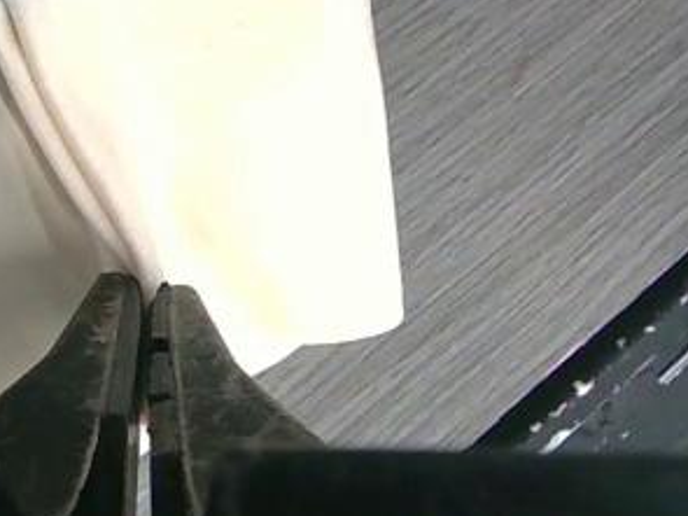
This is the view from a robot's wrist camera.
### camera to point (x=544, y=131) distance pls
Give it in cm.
About 20.5 cm

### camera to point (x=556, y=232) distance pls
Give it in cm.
About 21.7 cm

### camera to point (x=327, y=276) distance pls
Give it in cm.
About 16.7 cm

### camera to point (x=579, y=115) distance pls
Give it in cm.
About 21.0 cm

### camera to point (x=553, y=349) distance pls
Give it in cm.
About 22.9 cm

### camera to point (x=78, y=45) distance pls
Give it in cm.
About 12.8 cm

